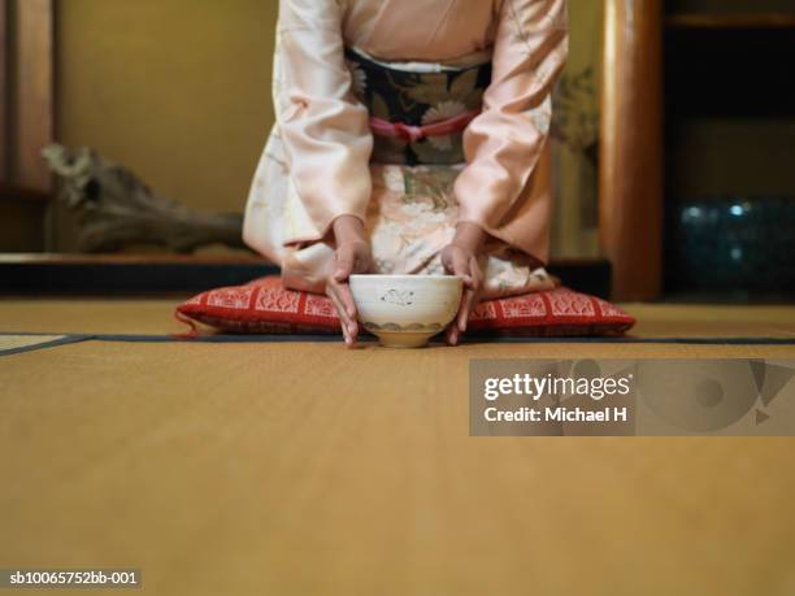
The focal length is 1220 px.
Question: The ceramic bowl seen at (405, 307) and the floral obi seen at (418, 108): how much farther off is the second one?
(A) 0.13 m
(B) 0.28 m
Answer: B

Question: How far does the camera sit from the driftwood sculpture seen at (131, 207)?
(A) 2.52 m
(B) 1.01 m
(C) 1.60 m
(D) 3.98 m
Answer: A

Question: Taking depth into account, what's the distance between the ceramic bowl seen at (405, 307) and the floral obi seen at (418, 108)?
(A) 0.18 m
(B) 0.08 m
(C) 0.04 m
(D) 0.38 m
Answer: D

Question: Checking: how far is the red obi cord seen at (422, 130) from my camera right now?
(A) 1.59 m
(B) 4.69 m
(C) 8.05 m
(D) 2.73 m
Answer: A

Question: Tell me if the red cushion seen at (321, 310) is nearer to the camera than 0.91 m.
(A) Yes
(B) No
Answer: B

